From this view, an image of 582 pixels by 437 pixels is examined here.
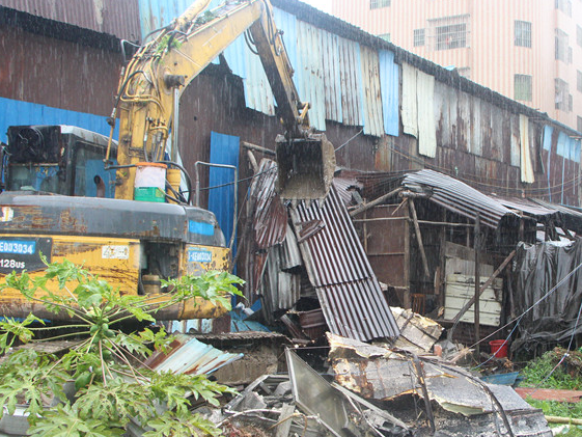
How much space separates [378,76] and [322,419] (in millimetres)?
12451

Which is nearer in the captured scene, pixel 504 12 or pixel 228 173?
pixel 228 173

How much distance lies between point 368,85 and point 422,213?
479 centimetres

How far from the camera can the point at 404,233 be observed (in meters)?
11.8

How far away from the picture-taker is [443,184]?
43.0 ft

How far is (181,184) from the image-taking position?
744 cm

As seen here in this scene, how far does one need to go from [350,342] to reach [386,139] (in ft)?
34.0

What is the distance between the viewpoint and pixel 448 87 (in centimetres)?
1987

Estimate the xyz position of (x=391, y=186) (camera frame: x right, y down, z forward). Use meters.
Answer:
(2.03, -0.65, 12.57)

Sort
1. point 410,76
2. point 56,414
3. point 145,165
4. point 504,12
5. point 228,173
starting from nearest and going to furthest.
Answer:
1. point 56,414
2. point 145,165
3. point 228,173
4. point 410,76
5. point 504,12

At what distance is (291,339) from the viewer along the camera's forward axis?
9.55m

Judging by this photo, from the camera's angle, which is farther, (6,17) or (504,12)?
(504,12)

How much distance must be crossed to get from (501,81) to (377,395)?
29.8 m

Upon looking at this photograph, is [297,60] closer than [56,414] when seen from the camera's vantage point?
No

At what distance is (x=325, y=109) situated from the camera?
15.0 metres

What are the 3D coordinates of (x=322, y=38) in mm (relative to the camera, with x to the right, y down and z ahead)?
(754, -4349, 15038)

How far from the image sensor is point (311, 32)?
1475cm

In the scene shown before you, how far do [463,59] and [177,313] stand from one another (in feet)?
102

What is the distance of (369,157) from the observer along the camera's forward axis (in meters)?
16.9

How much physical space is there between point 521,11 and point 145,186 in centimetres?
3206

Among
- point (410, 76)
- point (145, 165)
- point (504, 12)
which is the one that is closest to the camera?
point (145, 165)

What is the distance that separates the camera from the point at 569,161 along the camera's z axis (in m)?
27.6

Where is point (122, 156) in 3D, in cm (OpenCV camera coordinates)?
(-191, -71, 709)
